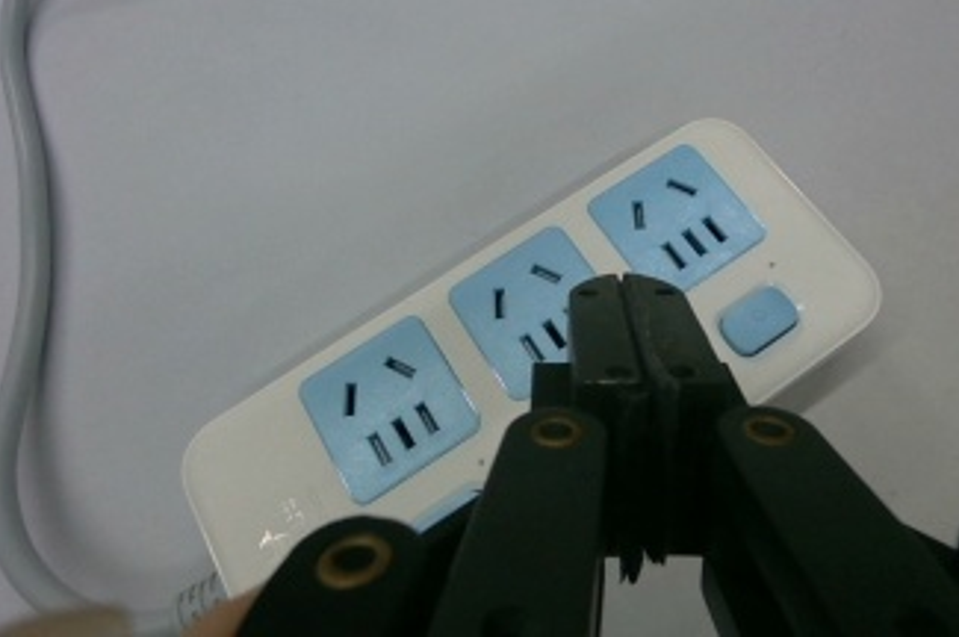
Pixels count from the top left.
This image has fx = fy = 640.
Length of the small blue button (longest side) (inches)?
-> 0.7 inches.
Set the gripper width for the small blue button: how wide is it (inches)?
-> 0.5 inches.
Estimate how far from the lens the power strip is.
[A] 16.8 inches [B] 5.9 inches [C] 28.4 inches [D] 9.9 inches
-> [B] 5.9 inches
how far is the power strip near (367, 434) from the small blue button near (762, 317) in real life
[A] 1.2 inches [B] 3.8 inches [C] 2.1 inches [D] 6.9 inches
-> [B] 3.8 inches
